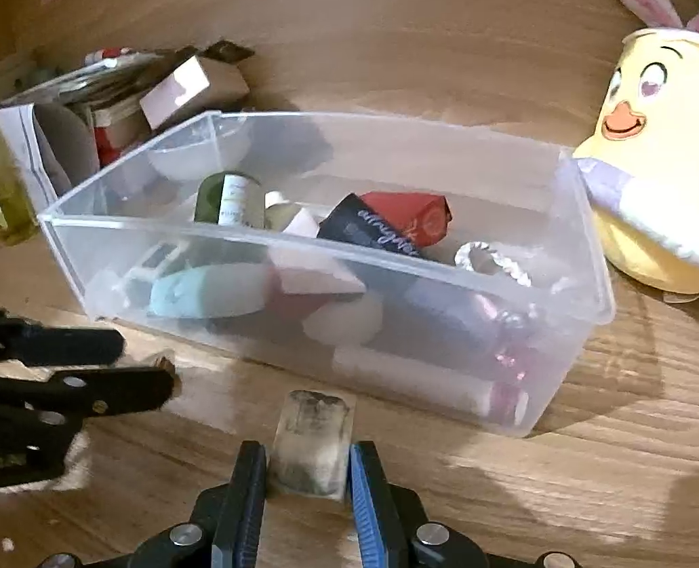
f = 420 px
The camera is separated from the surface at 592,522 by 0.123 m.
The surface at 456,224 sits 0.283 m from the camera.
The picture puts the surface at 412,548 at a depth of 0.069 m.
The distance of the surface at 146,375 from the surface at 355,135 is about 0.198 m.
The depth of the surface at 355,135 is 0.267 m.
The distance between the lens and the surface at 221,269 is 0.157 m.
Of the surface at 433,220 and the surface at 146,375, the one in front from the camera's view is the surface at 146,375.
